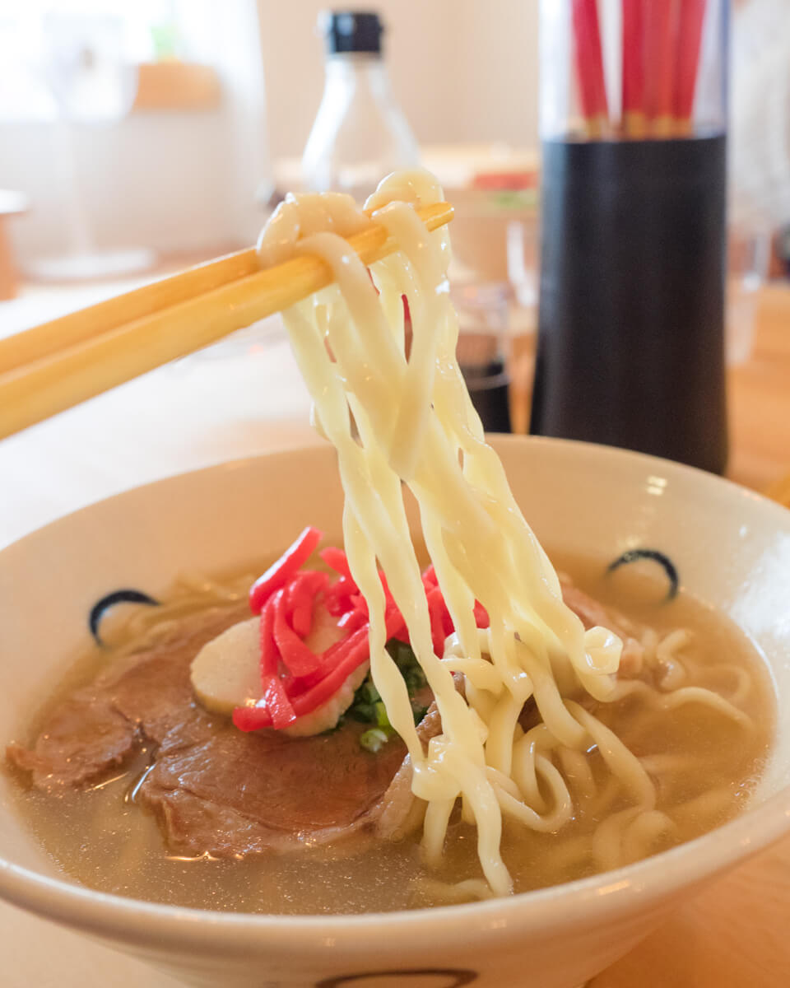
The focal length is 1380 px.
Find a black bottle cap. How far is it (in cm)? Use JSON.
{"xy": [351, 30], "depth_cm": 68.7}
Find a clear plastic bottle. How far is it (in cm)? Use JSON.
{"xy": [355, 112], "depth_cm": 73.2}
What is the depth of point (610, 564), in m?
0.448
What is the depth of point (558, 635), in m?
0.374
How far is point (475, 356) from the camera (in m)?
0.560
